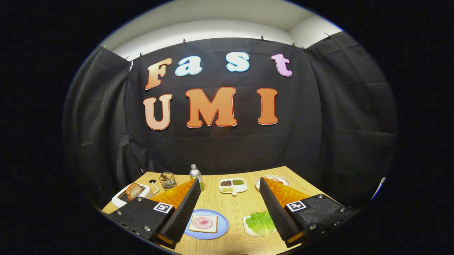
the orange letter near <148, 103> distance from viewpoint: 30.8 in.
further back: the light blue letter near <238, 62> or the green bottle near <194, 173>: The light blue letter.
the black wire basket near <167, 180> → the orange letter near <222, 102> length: 26.3 in.
